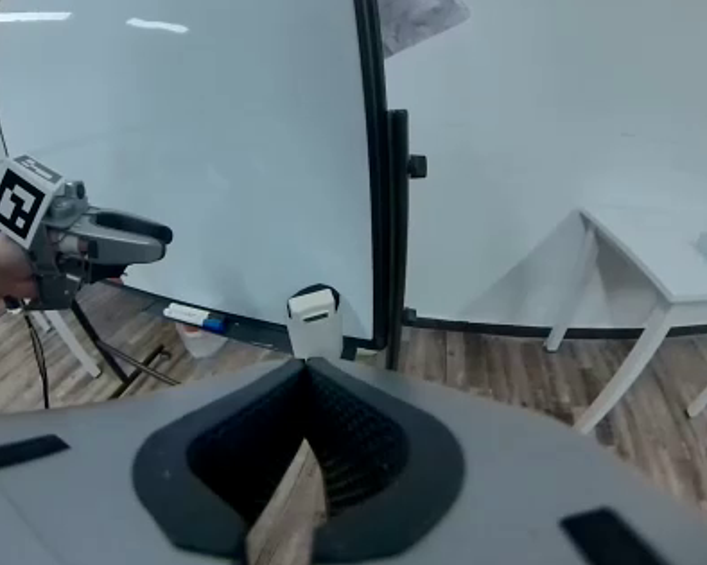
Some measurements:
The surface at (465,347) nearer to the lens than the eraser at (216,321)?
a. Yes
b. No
b
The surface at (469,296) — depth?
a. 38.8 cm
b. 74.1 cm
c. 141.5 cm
c
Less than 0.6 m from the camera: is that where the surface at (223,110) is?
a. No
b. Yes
b
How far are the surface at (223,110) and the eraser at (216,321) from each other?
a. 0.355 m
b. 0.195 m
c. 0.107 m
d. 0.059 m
a
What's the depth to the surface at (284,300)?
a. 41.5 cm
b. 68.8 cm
a
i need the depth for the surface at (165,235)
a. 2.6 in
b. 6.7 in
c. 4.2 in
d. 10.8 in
d
